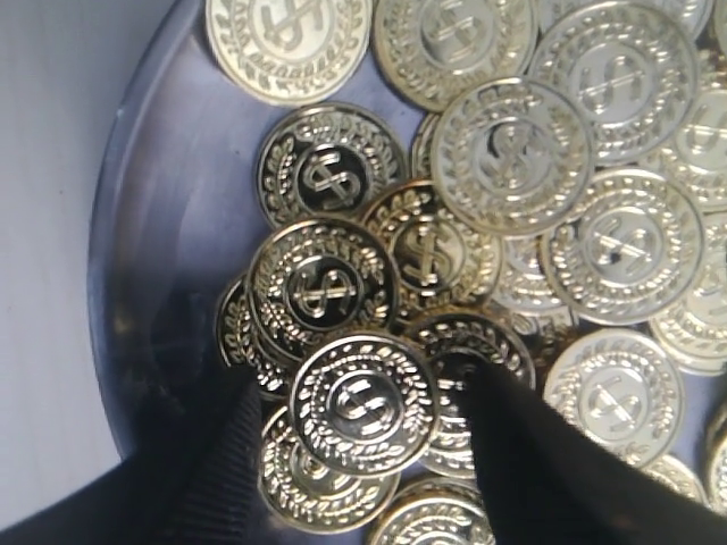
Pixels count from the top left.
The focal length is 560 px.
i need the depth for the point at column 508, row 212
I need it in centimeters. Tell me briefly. The distance from the camera to the point at column 508, row 212 is 11.8 centimeters.
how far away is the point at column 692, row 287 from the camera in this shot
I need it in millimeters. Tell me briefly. The point at column 692, row 287 is at a depth of 122 millimeters.
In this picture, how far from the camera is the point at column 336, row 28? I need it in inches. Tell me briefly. The depth of the point at column 336, row 28 is 4.6 inches.
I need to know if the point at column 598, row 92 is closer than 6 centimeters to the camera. Nope
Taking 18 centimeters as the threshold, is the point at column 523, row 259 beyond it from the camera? Nope
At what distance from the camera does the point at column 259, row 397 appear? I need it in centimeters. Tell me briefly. The distance between the lens and the point at column 259, row 397 is 11.7 centimeters.
